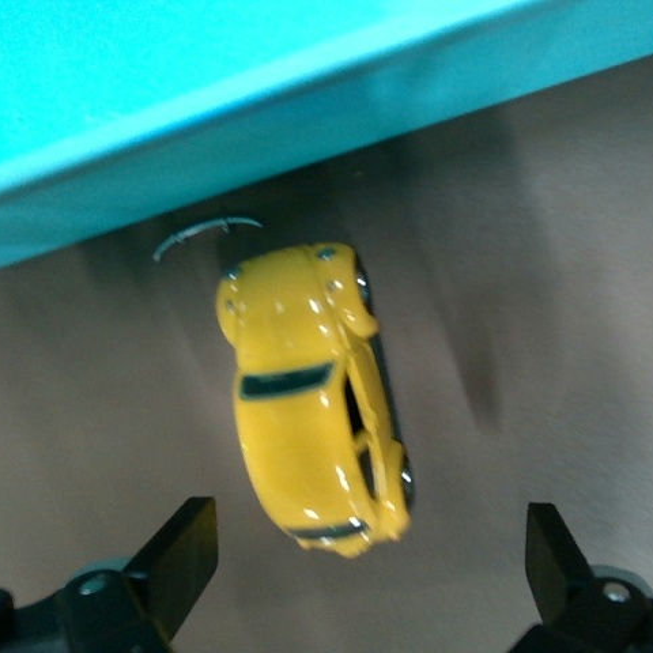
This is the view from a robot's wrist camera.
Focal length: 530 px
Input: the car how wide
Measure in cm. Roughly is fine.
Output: 5 cm
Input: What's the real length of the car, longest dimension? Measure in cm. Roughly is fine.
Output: 10 cm
